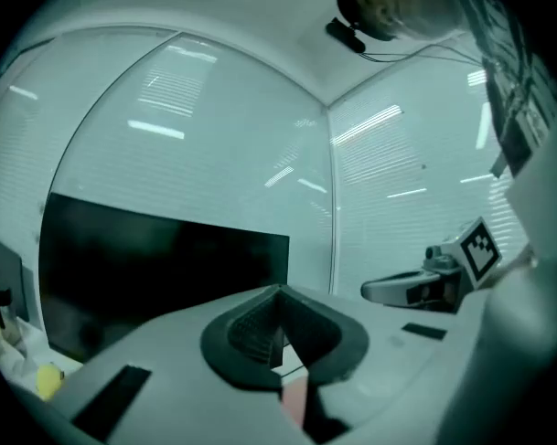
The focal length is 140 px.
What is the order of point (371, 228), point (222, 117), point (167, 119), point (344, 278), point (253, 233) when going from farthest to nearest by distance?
point (344, 278)
point (371, 228)
point (222, 117)
point (167, 119)
point (253, 233)

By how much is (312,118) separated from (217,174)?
83.7cm

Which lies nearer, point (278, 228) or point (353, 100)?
point (278, 228)

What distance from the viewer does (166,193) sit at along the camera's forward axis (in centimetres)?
35.5

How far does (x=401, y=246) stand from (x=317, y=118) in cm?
100.8

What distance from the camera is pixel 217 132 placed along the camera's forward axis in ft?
1.506

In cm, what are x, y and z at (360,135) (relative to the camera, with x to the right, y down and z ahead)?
(51.7, -54.0, 70.0)

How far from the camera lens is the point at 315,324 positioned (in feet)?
0.211

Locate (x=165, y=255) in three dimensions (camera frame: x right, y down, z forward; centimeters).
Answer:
(-21.0, 6.3, 21.0)

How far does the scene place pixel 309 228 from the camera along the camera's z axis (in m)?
0.676

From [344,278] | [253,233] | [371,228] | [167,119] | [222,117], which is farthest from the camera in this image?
[344,278]

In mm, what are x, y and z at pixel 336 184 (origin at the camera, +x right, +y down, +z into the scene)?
(371, -246, 831)

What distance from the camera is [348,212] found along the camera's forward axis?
2.421ft

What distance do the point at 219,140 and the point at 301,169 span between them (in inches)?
16.53

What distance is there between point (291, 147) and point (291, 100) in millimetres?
422

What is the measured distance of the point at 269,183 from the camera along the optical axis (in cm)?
57.2

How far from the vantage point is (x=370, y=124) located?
2.108ft

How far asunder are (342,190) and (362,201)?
0.507ft

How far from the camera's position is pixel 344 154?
800mm

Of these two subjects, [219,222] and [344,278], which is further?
[344,278]

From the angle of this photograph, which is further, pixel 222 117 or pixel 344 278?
pixel 344 278

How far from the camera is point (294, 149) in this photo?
2.246 ft

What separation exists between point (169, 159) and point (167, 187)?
0.332 feet
